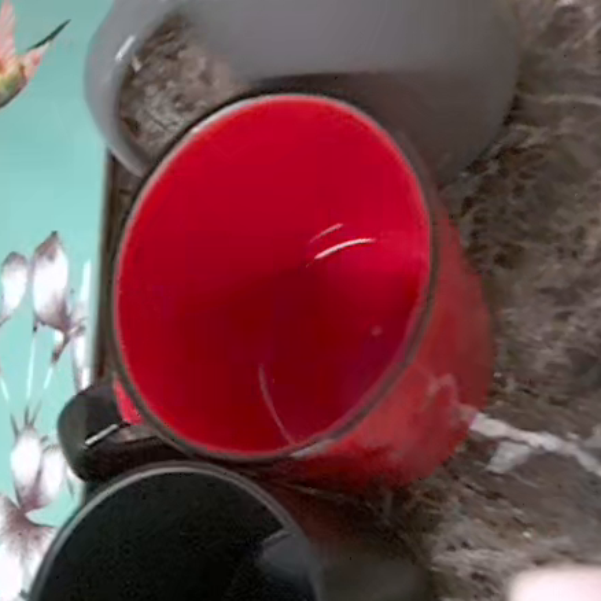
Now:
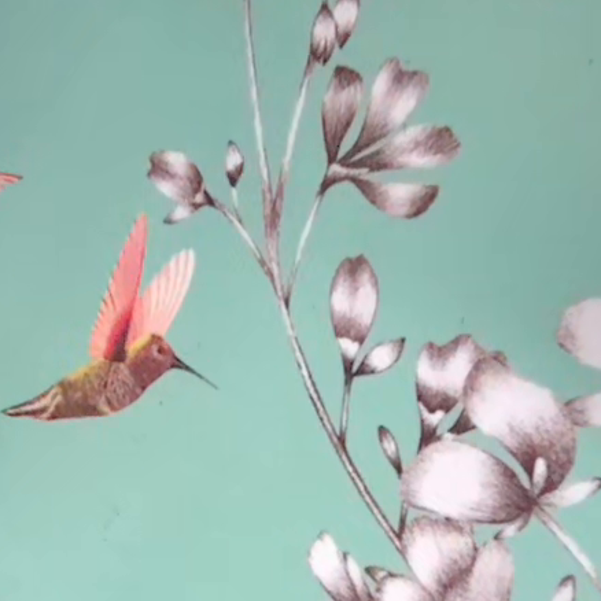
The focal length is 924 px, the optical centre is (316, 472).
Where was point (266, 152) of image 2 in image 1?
out of view
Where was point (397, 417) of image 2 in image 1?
out of view
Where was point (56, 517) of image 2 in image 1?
out of view
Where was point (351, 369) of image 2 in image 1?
out of view
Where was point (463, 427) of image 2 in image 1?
out of view
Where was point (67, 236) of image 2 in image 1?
out of view
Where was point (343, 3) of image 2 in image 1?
out of view
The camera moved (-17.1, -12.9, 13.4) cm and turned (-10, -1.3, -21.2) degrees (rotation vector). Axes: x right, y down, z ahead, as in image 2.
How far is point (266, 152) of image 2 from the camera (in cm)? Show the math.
Same point in image 1: out of view, so can't triangulate
Depth ~ 25.0 cm
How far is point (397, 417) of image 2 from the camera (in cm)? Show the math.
Same point in image 1: out of view, so can't triangulate
Depth ~ 23.1 cm
